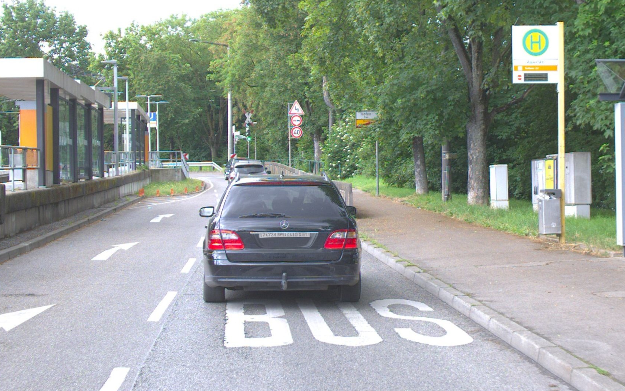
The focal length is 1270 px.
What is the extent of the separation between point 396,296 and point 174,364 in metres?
5.75

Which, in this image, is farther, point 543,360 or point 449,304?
point 449,304

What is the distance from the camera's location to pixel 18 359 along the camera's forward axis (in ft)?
34.2

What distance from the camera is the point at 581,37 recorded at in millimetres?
22827

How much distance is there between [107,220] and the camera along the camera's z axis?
32.9 metres

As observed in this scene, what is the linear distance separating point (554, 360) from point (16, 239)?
50.7 feet

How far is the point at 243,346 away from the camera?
11181 mm

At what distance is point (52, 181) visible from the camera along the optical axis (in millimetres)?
28660

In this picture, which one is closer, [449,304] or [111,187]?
[449,304]

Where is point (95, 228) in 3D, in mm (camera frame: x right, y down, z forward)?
(-5065, 763, 29545)

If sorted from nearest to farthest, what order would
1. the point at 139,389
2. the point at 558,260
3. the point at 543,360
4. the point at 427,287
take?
the point at 139,389 < the point at 543,360 < the point at 427,287 < the point at 558,260

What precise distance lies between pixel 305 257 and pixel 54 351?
309cm

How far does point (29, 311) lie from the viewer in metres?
13.9

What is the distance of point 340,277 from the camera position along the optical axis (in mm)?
13073

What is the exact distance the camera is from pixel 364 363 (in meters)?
10.3

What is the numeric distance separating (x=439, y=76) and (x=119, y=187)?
14345 millimetres

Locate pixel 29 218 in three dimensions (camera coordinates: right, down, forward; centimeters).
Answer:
(-555, 45, 2491)

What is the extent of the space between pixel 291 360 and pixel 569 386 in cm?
236

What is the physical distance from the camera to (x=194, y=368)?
9904 mm

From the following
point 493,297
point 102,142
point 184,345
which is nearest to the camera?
point 184,345

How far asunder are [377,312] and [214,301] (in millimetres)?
1796

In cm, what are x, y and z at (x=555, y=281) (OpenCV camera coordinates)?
(298, 105, 1552)

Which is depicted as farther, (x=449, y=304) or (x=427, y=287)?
(x=427, y=287)
